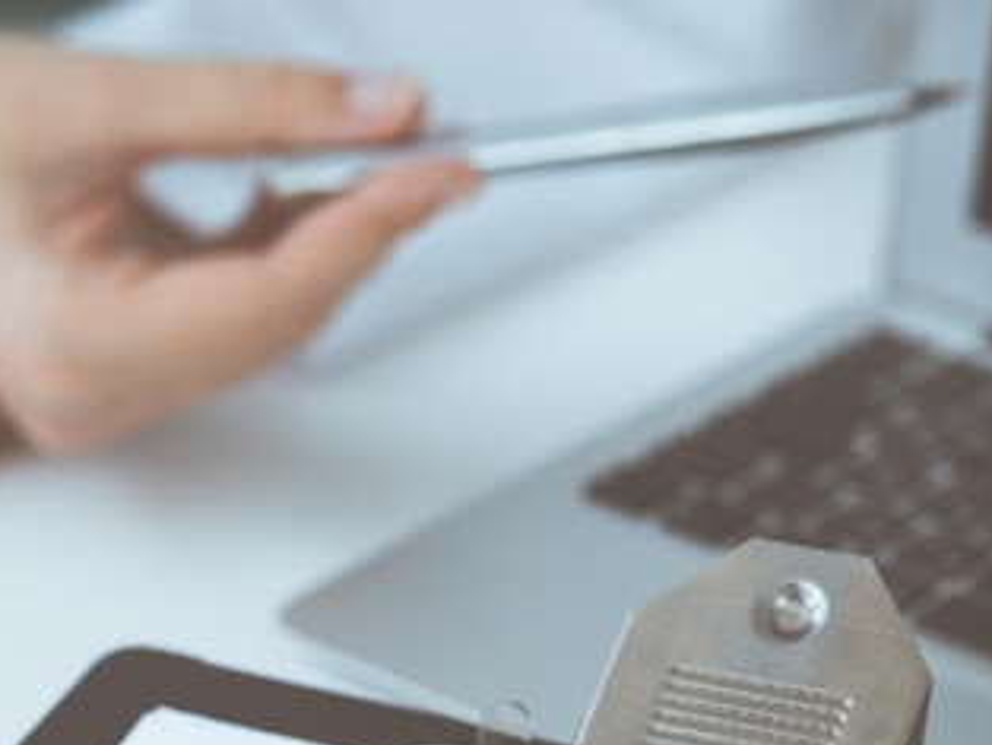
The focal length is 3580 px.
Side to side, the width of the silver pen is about 1 cm.
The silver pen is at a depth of 71 cm.
